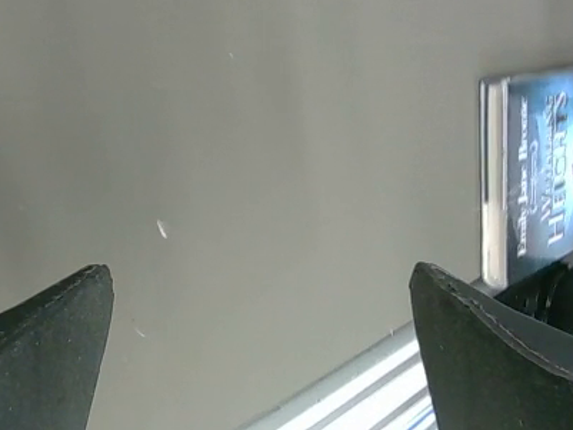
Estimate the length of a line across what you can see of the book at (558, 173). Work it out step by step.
Real span ≈ 15.2 cm
Edge pixels: (557, 71), (559, 258)
Span in the image = √((559 - 557)² + (258 - 71)²) = 187 px
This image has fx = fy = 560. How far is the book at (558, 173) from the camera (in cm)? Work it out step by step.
Depth = focal length · real span / span in the image = 560 · 15.2 / 187 = 45.5 cm
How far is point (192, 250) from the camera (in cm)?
26.4
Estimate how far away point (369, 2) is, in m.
0.32
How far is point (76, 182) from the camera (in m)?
0.23
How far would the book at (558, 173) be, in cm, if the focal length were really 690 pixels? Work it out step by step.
Depth = focal length · real span / span in the image = 690 · 15.2 / 187 = 56.1 cm
